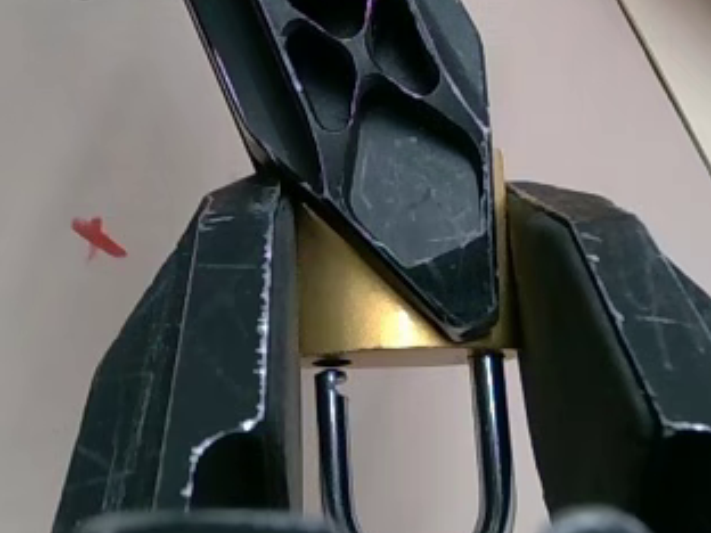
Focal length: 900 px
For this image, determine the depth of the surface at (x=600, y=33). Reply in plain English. In camera coordinates, the surface at (x=600, y=33) has a depth of 330mm.
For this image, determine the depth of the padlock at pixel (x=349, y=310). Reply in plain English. In camera coordinates, the padlock at pixel (x=349, y=310) has a depth of 95mm.
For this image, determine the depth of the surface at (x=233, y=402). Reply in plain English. In camera coordinates, the surface at (x=233, y=402) has a depth of 66mm.
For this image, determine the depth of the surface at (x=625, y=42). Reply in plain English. In camera coordinates, the surface at (x=625, y=42) has a depth of 332mm.
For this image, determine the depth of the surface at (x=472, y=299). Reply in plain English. In camera coordinates, the surface at (x=472, y=299) has a depth of 93mm.
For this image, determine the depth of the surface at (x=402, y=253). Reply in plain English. In camera coordinates, the surface at (x=402, y=253) has a depth of 92mm.
